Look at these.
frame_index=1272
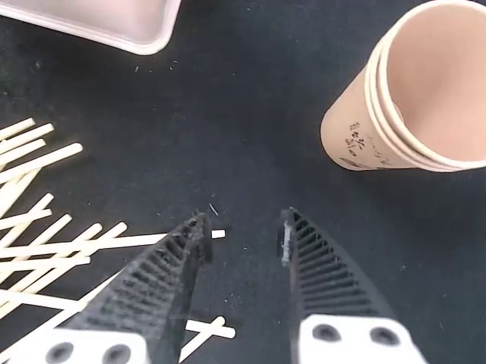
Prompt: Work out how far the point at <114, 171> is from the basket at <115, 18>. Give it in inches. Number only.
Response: 3.5

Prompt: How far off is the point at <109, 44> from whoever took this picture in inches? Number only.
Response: 8.8

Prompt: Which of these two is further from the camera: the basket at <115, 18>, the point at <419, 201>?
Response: point at <419, 201>

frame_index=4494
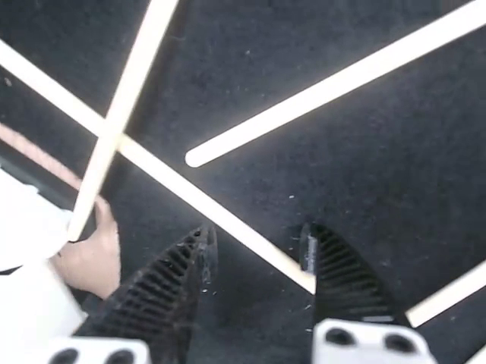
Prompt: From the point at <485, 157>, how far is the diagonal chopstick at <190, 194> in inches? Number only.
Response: 3.5

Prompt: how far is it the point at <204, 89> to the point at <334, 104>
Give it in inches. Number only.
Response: 1.5

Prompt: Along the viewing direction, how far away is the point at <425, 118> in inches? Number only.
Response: 3.7

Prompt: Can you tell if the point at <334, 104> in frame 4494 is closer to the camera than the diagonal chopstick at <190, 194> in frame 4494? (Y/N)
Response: Y

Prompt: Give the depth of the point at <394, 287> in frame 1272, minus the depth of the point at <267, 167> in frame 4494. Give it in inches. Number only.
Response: 4.8

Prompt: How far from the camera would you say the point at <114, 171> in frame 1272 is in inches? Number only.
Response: 8.6

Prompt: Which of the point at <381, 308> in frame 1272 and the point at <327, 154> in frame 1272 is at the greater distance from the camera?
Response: point at <327, 154> in frame 1272

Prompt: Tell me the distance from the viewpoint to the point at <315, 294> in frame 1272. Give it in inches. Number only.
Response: 3.6

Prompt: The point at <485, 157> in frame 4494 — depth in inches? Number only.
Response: 3.8

